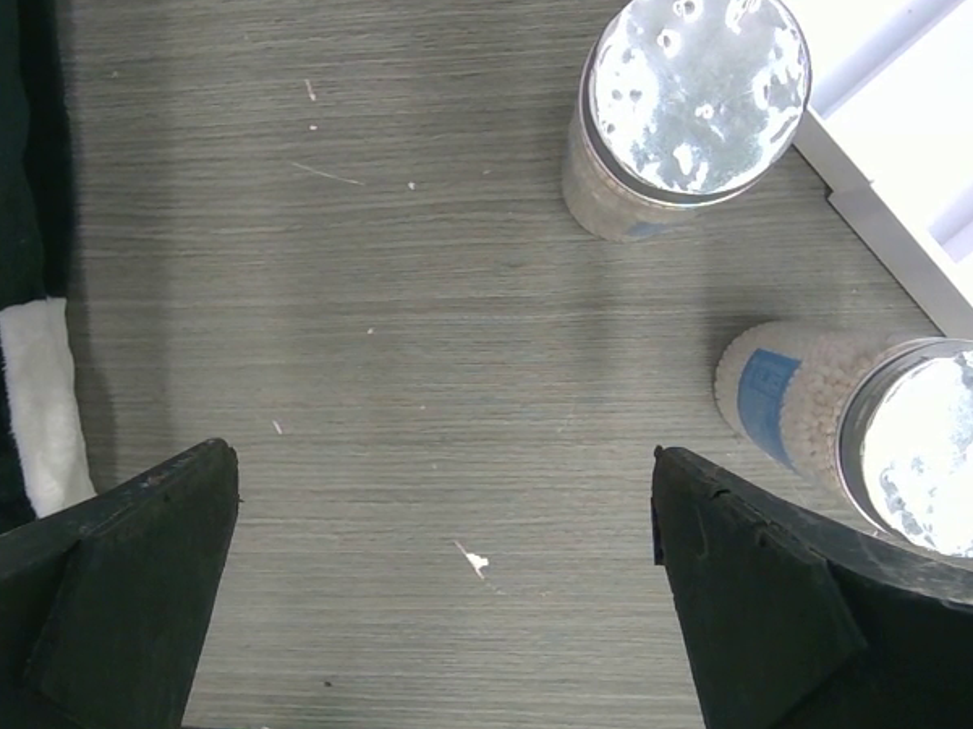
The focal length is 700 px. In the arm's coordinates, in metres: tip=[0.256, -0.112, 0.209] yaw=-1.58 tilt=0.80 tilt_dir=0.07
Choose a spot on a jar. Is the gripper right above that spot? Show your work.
Jar: at (925, 425)
Spot straight below the gripper: (481, 379)
Error right in the image ≈ 0.122 m
Error up in the image ≈ 0.002 m
Image right, in the arm's axes = (cos(yaw), sin(yaw)) = (cos(-1.58), sin(-1.58)) = (-0.009, -1.000)
Image up, in the arm's axes = (-sin(yaw), cos(yaw)) = (1.000, -0.009)
Move = error right × image right + error up × image up = 0.122 × (-0.009, -1.000) + 0.002 × (1.000, -0.009) = (0.001, -0.122) m
New position = tip + move = (0.256, -0.112) + (0.001, -0.122) = (0.257, -0.234) m
Length of the move = √(0.001² + (-0.122)²) = 0.122 m
Lined up (within 0.02 m)? 0.122 ≥ 0.02, so no
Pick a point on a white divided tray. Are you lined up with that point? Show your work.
White divided tray: at (972, 132)
Spot straight below the gripper: (481, 379)
Error right in the image ≈ 0.215 m
Error up in the image ≈ 0.112 m
Image right, in the arm's axes = (cos(yaw), sin(yaw)) = (cos(-1.58), sin(-1.58)) = (-0.009, -1.000)
Image up, in the arm's axes = (-sin(yaw), cos(yaw)) = (1.000, -0.009)
Move = error right × image right + error up × image up = 0.215 × (-0.009, -1.000) + 0.112 × (1.000, -0.009) = (0.110, -0.216) m
New position = tip + move = (0.256, -0.112) + (0.110, -0.216) = (0.366, -0.328) m
Length of the move = √(0.110² + (-0.216)²) = 0.242 m
Lined up (within 0.02 m)? 0.242 ≥ 0.02, so no
